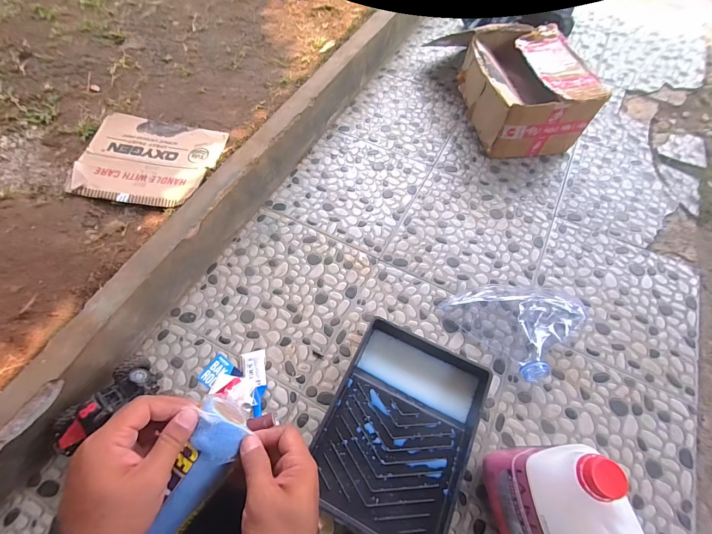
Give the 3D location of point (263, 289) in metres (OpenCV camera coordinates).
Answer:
(-0.238, 0.057, 0.848)

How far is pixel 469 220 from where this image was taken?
3.159ft

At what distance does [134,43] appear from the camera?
117.9 centimetres

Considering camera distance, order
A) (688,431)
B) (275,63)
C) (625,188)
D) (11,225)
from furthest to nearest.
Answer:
(275,63) → (625,188) → (11,225) → (688,431)

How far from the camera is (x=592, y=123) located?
1.18 m

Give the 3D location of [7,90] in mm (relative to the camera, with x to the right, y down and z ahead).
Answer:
(-1132, -572, 1065)

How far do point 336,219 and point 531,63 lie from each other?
2.594ft

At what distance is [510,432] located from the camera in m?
0.71

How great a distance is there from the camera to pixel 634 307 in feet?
2.75

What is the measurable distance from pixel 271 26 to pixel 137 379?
128.4cm

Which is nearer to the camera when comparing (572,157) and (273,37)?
(572,157)

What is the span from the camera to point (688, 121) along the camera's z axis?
1217mm

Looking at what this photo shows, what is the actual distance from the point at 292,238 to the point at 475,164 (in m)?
0.64

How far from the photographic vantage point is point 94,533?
236 millimetres

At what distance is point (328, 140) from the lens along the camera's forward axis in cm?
110.6

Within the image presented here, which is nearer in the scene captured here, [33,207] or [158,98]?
[33,207]

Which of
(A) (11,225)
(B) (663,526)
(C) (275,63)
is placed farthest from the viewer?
(C) (275,63)

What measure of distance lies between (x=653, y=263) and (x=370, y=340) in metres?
0.82

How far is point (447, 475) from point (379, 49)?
1.38 m

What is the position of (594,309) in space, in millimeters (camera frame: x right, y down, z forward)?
(608, 109, 834)

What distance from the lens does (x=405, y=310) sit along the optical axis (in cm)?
83.3

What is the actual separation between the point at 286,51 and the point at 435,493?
54.78 inches

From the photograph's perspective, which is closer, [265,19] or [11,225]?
[11,225]
